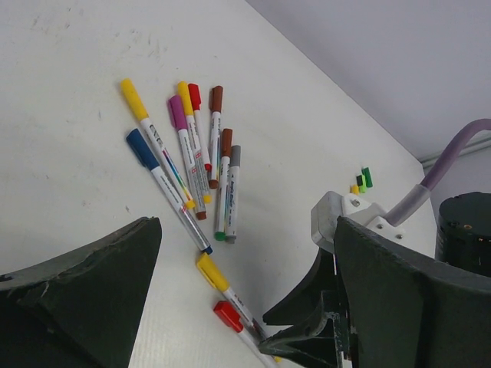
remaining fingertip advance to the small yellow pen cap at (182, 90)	8.6 inches
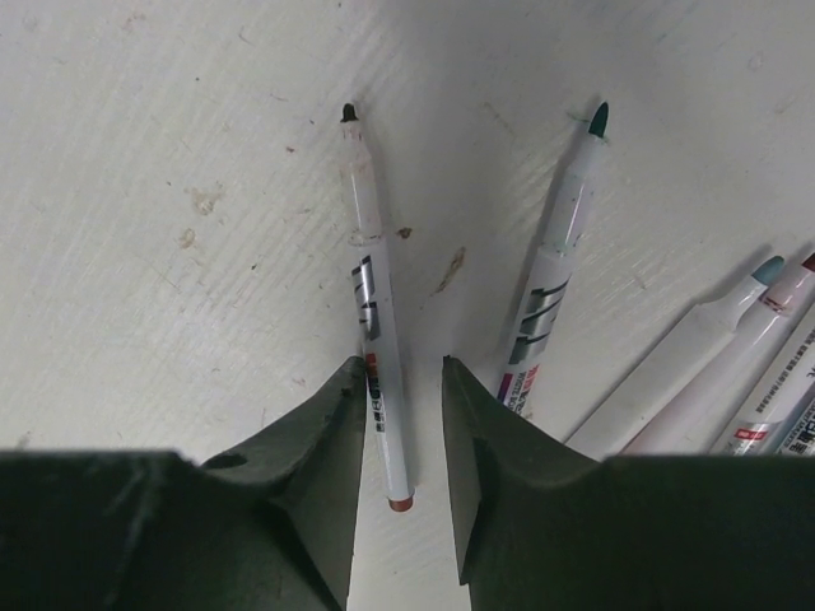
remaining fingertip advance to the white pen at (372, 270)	0.4 inches
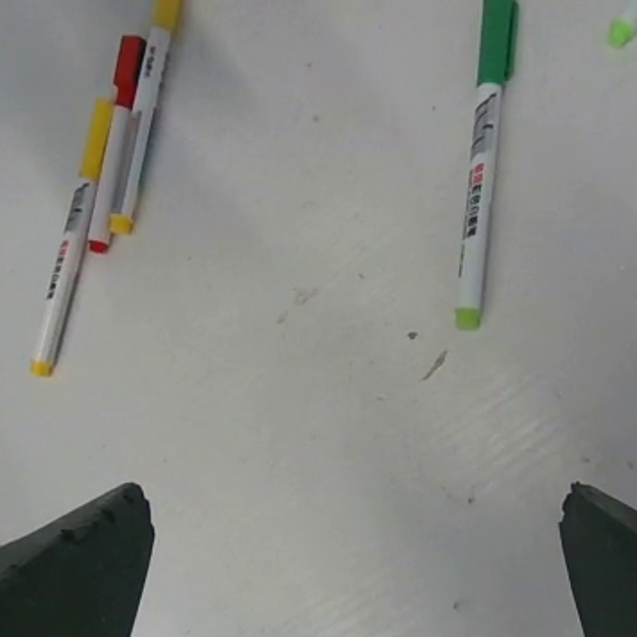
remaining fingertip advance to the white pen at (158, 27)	10.7 inches
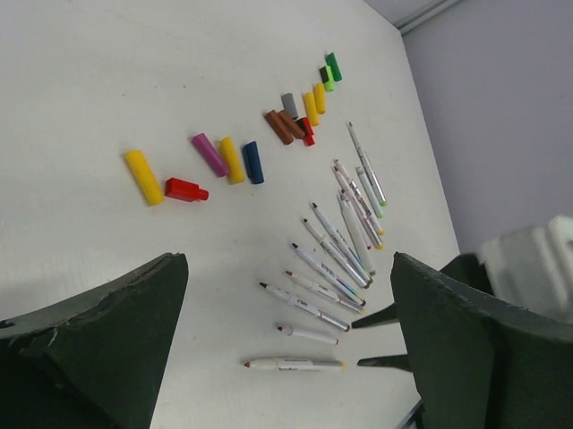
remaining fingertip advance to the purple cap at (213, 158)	6.0 inches
